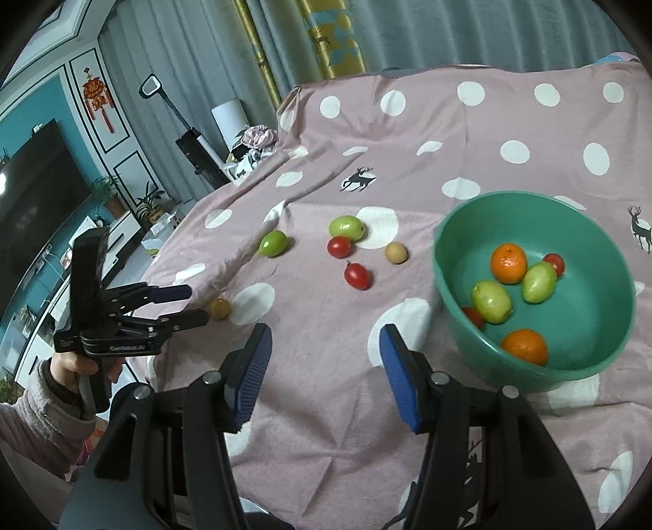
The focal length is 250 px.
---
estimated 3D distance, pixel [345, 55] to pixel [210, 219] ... 35.6 inches
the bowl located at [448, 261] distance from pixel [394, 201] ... 7.9 inches
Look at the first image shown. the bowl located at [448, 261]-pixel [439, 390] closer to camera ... pixel [439, 390]
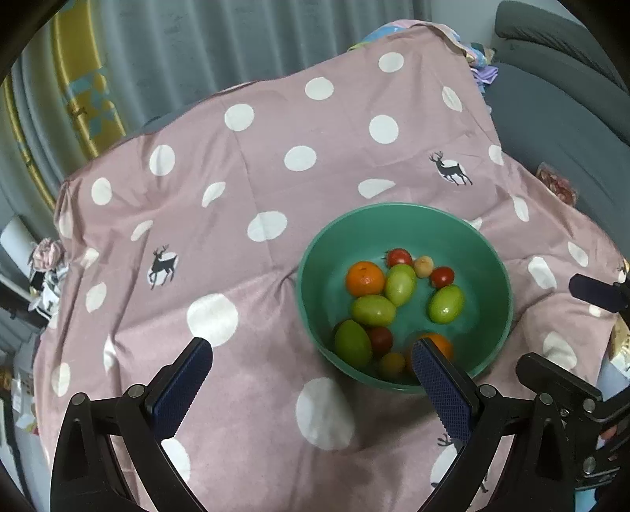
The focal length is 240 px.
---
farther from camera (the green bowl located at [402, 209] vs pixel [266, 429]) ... the green bowl located at [402, 209]
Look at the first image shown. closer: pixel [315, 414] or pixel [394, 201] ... pixel [315, 414]
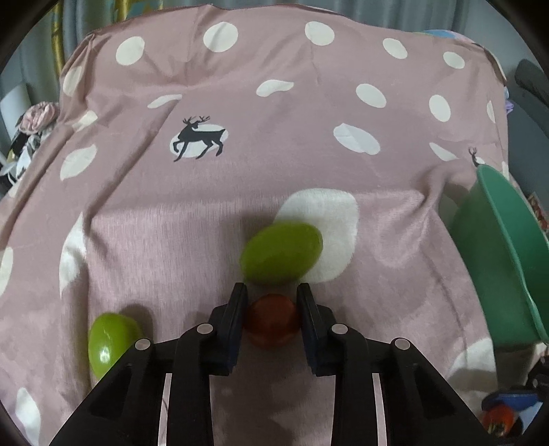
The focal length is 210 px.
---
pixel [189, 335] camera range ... 2.8 inches
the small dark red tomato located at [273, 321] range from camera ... 3.8 inches
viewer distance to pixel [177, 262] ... 5.0 inches
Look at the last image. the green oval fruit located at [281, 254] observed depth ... 4.4 inches
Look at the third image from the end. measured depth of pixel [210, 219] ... 21.1 inches
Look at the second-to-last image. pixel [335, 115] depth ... 18.5 inches
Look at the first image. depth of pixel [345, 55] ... 31.0 inches
